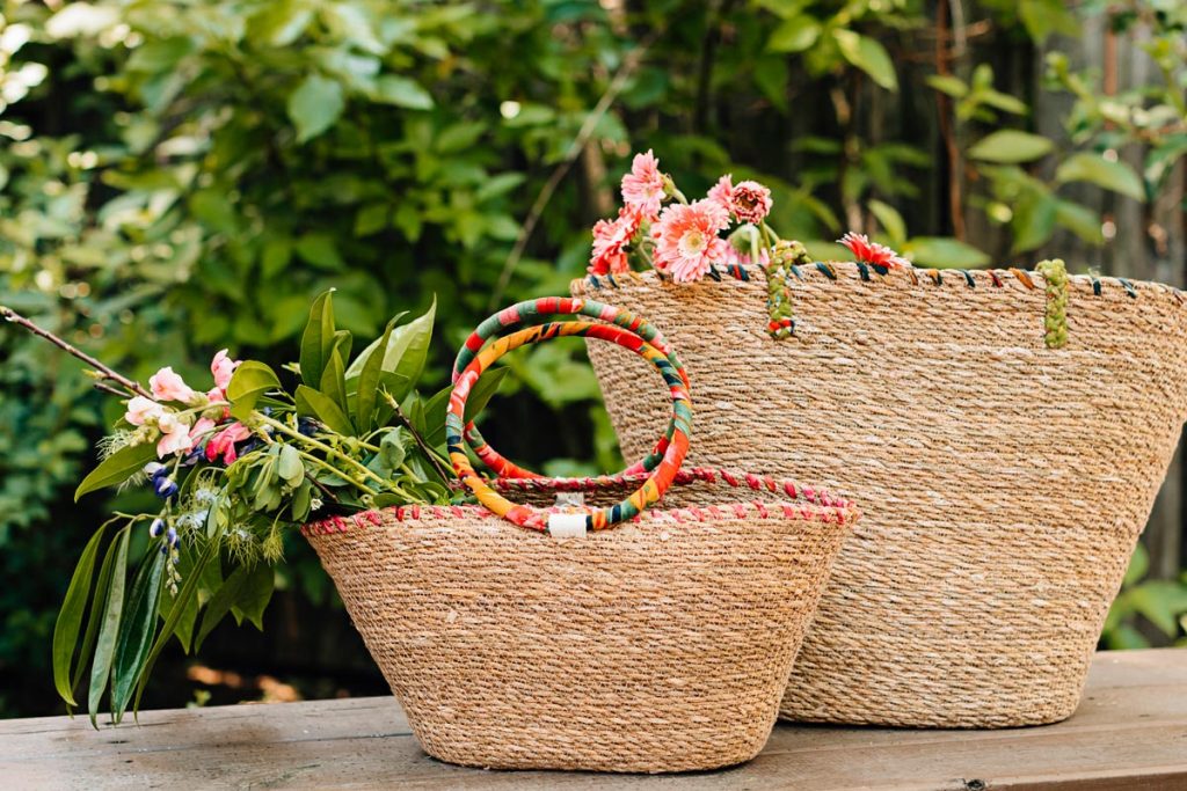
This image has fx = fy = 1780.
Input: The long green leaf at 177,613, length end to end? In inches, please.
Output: 5.1 in
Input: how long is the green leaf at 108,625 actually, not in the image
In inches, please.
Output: 5.3 in
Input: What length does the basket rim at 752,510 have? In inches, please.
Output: 13.8 in
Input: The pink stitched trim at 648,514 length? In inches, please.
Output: 13.8 in
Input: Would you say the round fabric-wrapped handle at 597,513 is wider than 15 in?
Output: no
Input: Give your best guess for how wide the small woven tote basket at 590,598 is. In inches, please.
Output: 11.9 in
